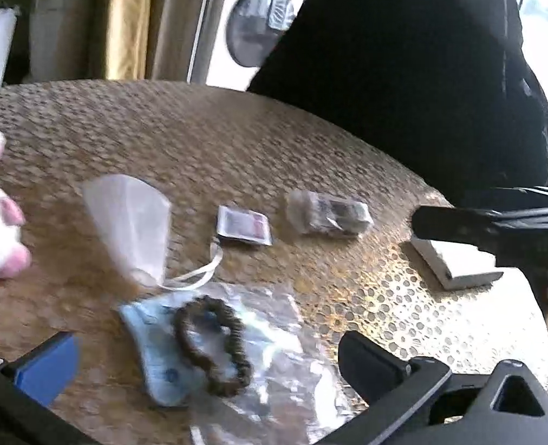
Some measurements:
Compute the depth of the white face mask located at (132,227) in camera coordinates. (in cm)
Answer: 32 centimetres
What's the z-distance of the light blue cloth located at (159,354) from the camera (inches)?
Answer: 10 inches
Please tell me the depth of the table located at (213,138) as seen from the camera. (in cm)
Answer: 54 centimetres
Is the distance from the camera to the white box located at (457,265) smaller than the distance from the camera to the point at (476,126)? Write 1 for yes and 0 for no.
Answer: 1
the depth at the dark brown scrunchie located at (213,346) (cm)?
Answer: 28 centimetres
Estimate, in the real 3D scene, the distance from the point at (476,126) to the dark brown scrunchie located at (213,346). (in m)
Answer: 0.71 metres
